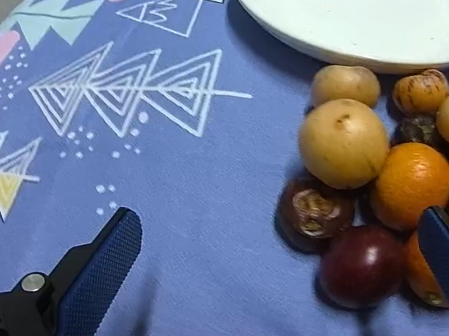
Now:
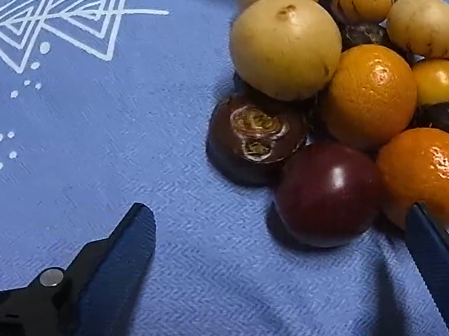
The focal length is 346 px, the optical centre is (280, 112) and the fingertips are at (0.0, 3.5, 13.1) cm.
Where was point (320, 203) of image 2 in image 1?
[354, 273]
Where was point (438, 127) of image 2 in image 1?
out of view
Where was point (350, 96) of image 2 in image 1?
[390, 189]
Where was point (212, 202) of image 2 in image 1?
[271, 261]
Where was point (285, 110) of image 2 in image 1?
[338, 196]
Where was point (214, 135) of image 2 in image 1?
[281, 210]
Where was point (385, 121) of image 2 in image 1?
[416, 210]
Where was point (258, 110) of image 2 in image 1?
[317, 194]
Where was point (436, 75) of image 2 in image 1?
out of view
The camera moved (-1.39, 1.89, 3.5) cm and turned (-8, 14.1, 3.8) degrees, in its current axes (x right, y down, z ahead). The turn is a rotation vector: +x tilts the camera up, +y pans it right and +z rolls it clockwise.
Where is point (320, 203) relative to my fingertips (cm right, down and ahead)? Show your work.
In image 1: (354, 273)
Lens distortion: too large to triangulate
Depth ≈ 11.1 cm
Right of the camera = (x - centre x) × depth / focal length = (320 - 280) × 11.1 / 346 = 1.3 cm
Down from the camera = (y - centre y) × depth / focal length = (203 - 112) × 11.1 / 346 = 2.9 cm
From the fingertips = (right, down, depth) - fingertips = (1.3, 2.9, 11.1) - (0.0, 3.5, 13.1) = (1.3, -0.6, -2.0) cm
Would the fingertips close on that exact spot? yes
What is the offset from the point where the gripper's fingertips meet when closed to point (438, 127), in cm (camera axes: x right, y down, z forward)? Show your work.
In image 1: out of view, so can't triangulate
Depth ≈ 14.4 cm
Right of the camera ≈ 7.1 cm
Down from the camera ≈ 0.7 cm
From the fingertips = (right, down, depth) - fingertips = (7.1, 0.7, 14.4) - (0.0, 3.5, 13.1) = (7.1, -2.8, 1.3) cm
Would the fingertips close on that exact spot? no
